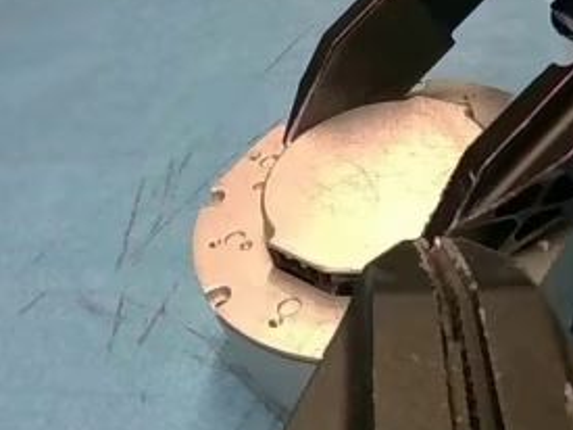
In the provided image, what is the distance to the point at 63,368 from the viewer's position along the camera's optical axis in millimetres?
225

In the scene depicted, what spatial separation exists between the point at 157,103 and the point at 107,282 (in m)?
0.09

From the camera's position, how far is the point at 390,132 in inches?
7.69

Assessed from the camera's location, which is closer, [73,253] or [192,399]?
[192,399]

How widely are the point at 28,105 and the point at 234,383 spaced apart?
18.2 centimetres

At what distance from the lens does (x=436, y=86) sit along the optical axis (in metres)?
0.21

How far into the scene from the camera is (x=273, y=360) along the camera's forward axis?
6.75 inches

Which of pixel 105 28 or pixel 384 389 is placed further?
pixel 105 28

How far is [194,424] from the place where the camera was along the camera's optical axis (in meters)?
0.20

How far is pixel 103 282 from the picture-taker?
0.806 ft

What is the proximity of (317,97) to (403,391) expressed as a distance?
0.469 feet

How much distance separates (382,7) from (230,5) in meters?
0.17

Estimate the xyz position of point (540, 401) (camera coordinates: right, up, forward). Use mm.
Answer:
(21, -16, 68)

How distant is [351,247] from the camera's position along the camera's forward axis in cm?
17.1

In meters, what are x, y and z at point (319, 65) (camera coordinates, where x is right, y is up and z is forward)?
(0.009, 0.037, 0.204)

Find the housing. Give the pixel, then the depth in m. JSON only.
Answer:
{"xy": [246, 293], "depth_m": 0.182}

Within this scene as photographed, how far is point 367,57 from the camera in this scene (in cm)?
20.4

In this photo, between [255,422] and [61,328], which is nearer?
[255,422]
